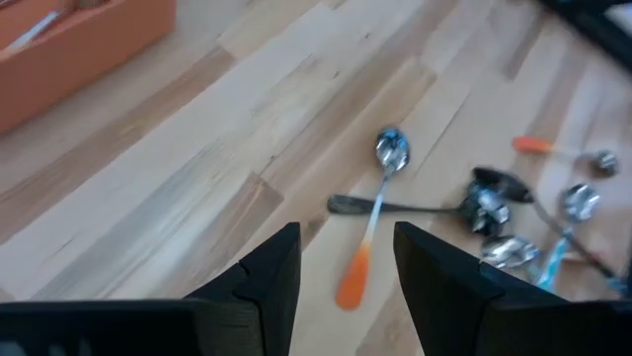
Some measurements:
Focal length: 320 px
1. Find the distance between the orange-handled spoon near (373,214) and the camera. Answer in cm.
31.3 cm from the camera.
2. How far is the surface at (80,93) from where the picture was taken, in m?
Close to 0.281 m.
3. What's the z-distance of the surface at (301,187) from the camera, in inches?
That's 12.1 in.
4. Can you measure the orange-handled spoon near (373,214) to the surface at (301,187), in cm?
They're about 7.5 cm apart.
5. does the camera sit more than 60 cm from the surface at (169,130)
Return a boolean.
false
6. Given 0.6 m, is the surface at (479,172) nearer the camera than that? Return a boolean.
true
